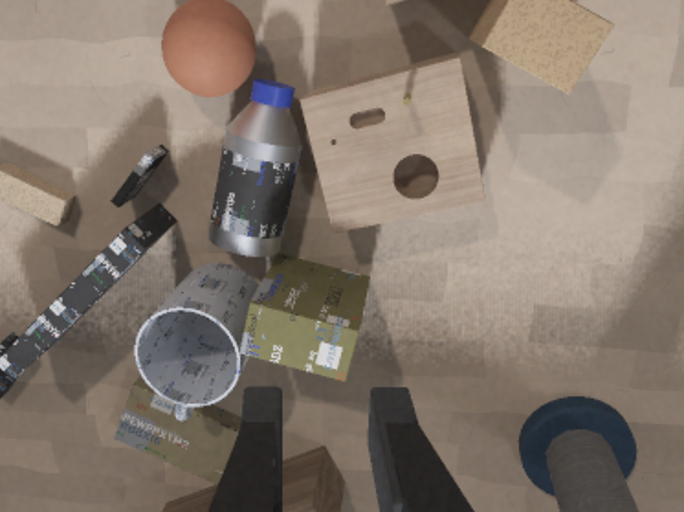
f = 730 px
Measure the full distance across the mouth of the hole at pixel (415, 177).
31 mm.

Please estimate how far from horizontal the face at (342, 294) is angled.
90°.

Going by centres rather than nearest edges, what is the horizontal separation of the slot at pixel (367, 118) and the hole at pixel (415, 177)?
52 mm.

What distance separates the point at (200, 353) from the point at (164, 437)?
94 mm.

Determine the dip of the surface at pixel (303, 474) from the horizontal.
90°.

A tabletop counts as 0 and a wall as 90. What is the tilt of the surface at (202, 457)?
0°.

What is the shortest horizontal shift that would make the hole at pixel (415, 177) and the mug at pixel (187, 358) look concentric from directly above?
203 mm.

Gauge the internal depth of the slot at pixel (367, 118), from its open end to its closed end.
9 mm.

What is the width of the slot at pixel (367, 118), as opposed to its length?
11 mm.

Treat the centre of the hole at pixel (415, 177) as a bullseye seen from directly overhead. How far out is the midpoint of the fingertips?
26 mm.

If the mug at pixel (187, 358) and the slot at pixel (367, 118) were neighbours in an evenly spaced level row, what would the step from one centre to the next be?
207 mm.

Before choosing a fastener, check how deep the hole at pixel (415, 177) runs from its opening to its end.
28 mm.

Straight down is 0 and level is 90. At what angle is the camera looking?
19°.

